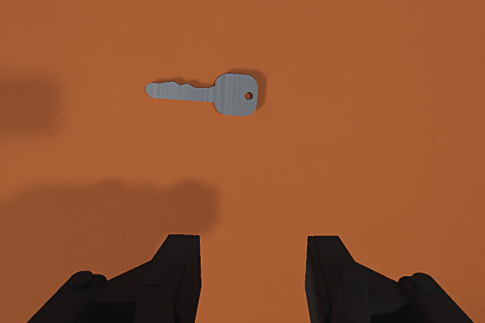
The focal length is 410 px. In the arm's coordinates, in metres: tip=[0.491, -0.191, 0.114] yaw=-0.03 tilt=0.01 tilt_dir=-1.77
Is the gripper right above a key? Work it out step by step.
Key: pixel (219, 93)
Where the gripper would land: (255, 133)
Error right in the image ≈ -0.017 m
Error up in the image ≈ 0.022 m
Image right, in the arm's axes = (cos(yaw), sin(yaw)) = (cos(-0.03), sin(-0.03)) = (1.000, -0.030)
Image up, in the arm's axes = (-sin(yaw), cos(yaw)) = (0.030, 1.000)
Move = error right × image right + error up × image up = -0.017 × (1.000, -0.030) + 0.022 × (0.030, 1.000) = (-0.016, 0.023) m
New position = tip + move = (0.491, -0.191) + (-0.016, 0.023) = (0.475, -0.168) m
Length of the move = √((-0.016)² + 0.023²) = 0.028 m
Lined up (within 0.02 m)? 0.028 ≥ 0.02, so no
